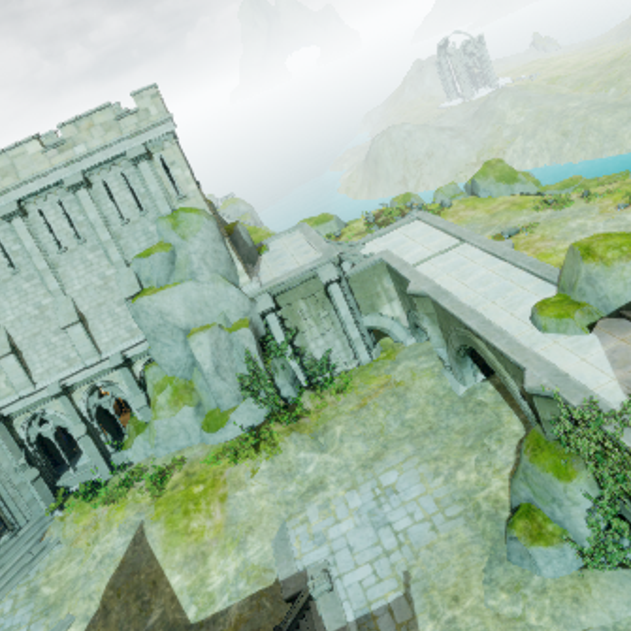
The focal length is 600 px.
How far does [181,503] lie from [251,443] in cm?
386

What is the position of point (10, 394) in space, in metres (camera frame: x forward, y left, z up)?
(29.23, 14.80, -3.66)

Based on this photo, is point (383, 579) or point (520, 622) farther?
point (383, 579)

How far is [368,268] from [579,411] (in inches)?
646

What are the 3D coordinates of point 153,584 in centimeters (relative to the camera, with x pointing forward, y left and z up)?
(2452, 630, -1012)

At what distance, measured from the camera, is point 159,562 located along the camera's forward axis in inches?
983

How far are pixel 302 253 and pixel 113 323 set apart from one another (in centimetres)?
1039

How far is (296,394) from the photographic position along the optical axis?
30.8m

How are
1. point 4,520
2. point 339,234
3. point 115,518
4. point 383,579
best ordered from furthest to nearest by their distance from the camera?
point 339,234 → point 4,520 → point 115,518 → point 383,579

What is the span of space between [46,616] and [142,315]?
40.9 ft

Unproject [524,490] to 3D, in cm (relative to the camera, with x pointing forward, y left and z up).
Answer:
(1881, -605, -495)

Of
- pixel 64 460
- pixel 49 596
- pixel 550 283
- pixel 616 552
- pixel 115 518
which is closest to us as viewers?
pixel 616 552

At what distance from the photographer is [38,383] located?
29.2 m

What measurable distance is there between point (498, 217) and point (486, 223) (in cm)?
94

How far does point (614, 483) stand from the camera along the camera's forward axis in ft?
53.3

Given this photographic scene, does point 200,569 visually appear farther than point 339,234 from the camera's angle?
No

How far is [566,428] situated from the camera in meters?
17.5

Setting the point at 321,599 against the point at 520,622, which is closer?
the point at 520,622

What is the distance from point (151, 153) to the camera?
27.1 m

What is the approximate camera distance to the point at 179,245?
1097 inches

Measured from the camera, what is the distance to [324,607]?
2050 centimetres

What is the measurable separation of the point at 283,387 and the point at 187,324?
18.9ft

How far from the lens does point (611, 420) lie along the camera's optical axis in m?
15.3
